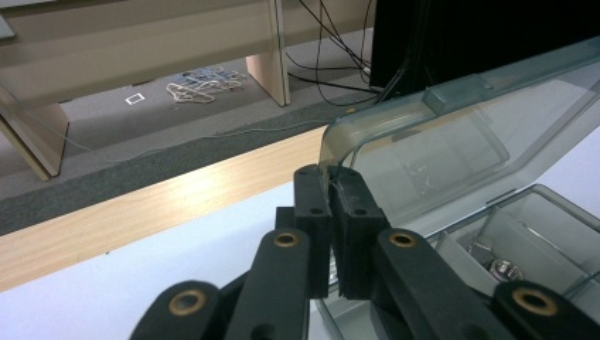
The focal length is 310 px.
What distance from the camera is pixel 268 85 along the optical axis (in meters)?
1.91

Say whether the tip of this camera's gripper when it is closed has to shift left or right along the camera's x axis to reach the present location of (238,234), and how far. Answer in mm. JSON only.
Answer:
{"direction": "left", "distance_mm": 64}

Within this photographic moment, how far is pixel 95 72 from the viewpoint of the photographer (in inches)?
50.42

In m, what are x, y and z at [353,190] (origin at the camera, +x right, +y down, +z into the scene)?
(0.016, 0.006, 0.091)

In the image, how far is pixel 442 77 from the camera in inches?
50.81

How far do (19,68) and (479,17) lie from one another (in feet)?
5.58

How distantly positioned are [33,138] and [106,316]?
4.967 ft

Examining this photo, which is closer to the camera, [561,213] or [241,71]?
[561,213]

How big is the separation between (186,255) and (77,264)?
116mm

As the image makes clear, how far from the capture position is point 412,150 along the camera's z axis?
14.9cm

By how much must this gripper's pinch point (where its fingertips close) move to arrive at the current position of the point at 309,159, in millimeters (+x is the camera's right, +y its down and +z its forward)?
(2, -21, 264)

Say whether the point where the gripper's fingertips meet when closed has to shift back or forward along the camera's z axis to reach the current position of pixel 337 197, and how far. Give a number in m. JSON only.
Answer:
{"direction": "back", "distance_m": 0.024}

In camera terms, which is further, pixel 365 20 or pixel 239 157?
pixel 365 20

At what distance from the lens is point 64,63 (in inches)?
47.71

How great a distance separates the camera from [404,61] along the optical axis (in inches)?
52.63

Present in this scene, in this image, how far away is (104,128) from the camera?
1751 millimetres

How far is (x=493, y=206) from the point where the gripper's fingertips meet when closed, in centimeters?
17.0

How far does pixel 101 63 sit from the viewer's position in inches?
49.97

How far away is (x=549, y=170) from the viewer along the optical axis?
0.31 m

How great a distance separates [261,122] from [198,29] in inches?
21.54

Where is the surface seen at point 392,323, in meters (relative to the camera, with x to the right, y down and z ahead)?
(0.020, 0.032, 0.064)

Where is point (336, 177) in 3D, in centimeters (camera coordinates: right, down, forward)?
(1.2, 0.2, 10.1)

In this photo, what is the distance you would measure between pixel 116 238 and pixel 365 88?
179.3cm

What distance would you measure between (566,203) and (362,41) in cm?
178.6

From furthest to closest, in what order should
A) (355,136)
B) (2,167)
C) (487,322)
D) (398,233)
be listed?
(2,167) → (355,136) → (398,233) → (487,322)

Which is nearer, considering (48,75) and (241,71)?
(48,75)

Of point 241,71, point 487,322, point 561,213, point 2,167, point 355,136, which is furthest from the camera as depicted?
point 241,71
